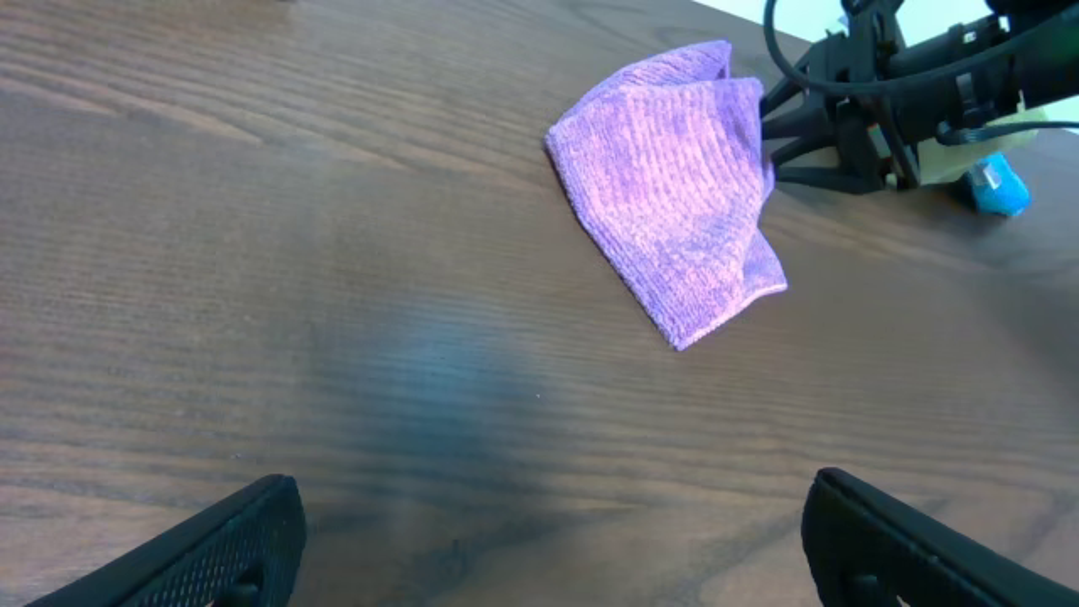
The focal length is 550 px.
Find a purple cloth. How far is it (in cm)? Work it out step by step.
Pixel: (653, 144)
Edges: (621, 69), (756, 297)
Apparent size = √((756 - 621)² + (297 - 69)²) = 265 px
Real size ≈ 16.6 cm
Depth = focal length · real size / apparent size = 550 · 16.6 / 265 = 34.5 cm
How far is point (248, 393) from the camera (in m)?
0.206
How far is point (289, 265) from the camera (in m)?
0.242
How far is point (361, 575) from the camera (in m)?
0.185
